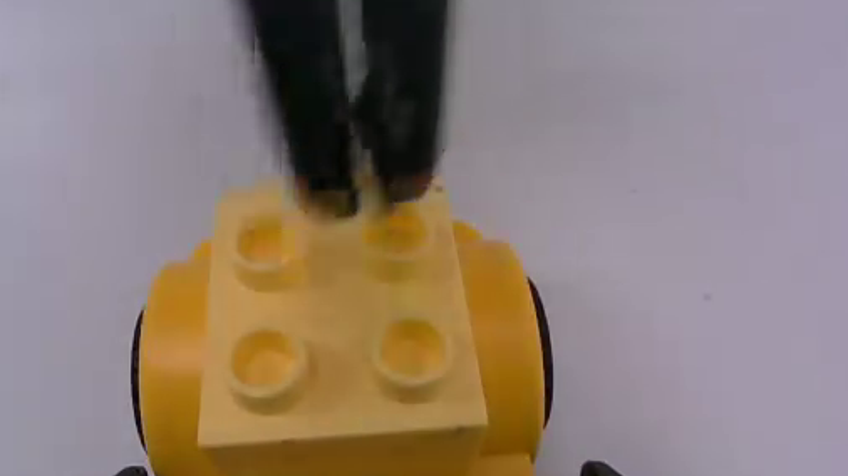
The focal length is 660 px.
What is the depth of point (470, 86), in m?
0.16
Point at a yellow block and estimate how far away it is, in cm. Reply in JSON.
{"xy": [341, 381], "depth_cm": 7.6}
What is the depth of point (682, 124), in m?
0.15
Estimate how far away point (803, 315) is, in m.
0.12
